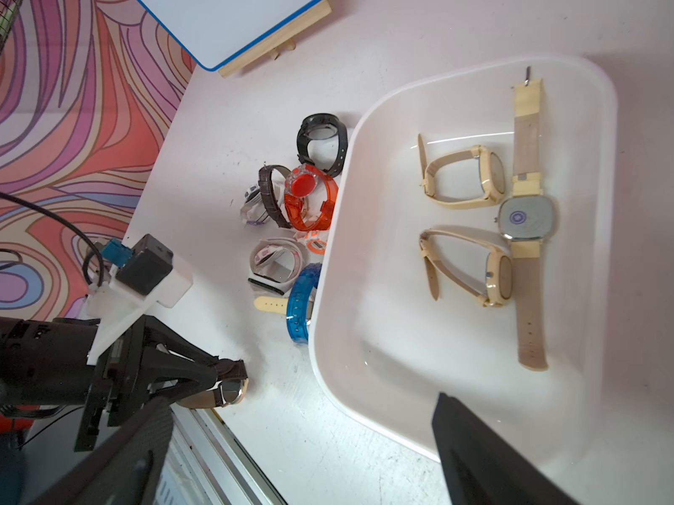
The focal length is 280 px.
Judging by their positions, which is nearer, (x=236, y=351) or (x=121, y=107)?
(x=236, y=351)

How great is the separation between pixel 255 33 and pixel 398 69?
0.234 m

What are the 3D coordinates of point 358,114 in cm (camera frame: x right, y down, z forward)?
(2.4, -15.7, 35.0)

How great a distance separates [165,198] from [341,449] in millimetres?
518

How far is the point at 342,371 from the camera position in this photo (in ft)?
0.780

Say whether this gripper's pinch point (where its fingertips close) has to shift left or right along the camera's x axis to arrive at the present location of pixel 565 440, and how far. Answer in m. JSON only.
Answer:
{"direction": "right", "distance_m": 0.122}

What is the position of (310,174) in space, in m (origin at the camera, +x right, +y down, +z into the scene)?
(-0.032, -0.081, 0.316)

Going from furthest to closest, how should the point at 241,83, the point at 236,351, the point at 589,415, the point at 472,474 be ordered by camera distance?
the point at 241,83
the point at 236,351
the point at 589,415
the point at 472,474

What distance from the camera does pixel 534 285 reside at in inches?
8.63

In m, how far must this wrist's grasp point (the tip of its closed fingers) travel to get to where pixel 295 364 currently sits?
0.217

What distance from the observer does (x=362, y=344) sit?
27.0 centimetres

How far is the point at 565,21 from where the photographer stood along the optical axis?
0.875 ft

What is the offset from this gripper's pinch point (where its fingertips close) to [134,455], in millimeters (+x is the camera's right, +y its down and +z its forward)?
(-40, -4, -30)

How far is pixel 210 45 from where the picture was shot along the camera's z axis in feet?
1.442

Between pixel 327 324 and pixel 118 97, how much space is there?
2.201 feet

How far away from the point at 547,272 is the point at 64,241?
0.812 meters

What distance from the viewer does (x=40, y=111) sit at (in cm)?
47.4

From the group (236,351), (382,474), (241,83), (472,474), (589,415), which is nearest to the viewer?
(472,474)

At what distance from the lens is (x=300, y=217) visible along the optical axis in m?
0.334

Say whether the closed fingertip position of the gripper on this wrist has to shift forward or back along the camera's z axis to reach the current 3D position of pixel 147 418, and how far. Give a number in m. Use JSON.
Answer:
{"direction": "back", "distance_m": 0.020}

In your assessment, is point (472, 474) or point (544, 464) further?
point (544, 464)

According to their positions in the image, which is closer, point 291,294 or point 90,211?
point 291,294

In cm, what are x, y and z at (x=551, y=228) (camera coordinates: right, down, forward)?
(15.4, -1.7, 22.5)

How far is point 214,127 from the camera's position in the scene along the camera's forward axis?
512 millimetres

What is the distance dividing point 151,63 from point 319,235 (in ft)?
2.029

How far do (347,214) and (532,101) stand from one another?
152 mm

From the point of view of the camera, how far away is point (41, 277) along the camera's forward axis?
1.751ft
